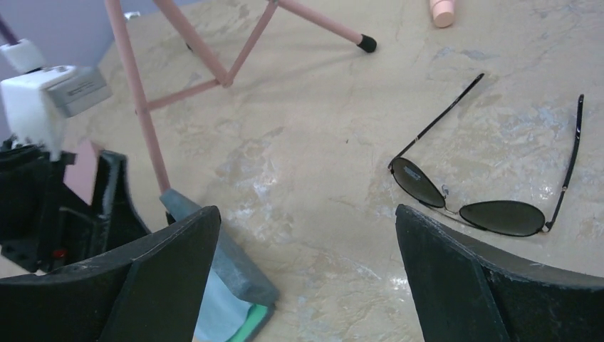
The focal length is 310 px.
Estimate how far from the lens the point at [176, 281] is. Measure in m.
0.102 m
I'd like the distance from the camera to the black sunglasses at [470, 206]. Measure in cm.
29.3 cm
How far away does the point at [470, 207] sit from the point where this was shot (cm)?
29.2 cm
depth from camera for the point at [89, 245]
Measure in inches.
8.9 in
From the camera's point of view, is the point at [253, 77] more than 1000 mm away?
no
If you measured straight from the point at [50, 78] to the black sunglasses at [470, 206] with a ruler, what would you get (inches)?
14.1 in
